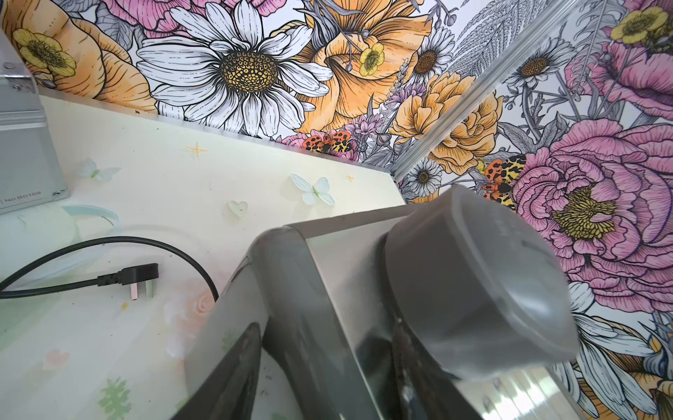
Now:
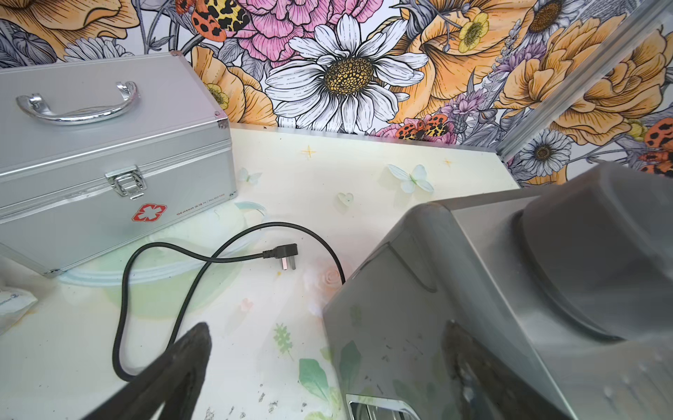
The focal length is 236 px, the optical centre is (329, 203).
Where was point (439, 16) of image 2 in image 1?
[342, 34]
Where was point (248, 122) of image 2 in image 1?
[111, 101]
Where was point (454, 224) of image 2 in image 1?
[307, 254]
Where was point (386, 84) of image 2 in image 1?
[291, 90]
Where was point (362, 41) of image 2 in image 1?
[264, 37]
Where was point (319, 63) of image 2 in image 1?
[212, 48]
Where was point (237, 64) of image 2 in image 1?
[88, 18]
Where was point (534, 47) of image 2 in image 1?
[418, 86]
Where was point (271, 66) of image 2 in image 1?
[145, 35]
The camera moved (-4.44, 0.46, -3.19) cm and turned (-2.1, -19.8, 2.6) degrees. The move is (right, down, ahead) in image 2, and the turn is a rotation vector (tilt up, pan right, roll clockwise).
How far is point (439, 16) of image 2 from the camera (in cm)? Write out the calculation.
In image 1: (342, 34)
Lens distortion: small, but non-square pixels can throw off triangulation
Estimated depth ≈ 44.4 cm
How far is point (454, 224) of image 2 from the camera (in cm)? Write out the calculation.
In image 1: (307, 254)
Lens distortion: small
Corrected for the turn = (307, 254) rotated by (2.1, 19.8, -2.6) degrees = (392, 245)
Disparity in x = 392 − 454 = -62 px
Pixels from centre = 392 − 329 = 63 px
Depth = (focal length × move right − pixels from centre × move ahead) ÷ disparity = (236 × (-4.44) − 63 × (-3.19)) ÷ (-62) = (-1047.84 − (-200.97)) ÷ (-62) = -846.87 ÷ (-62) = 13.7 cm
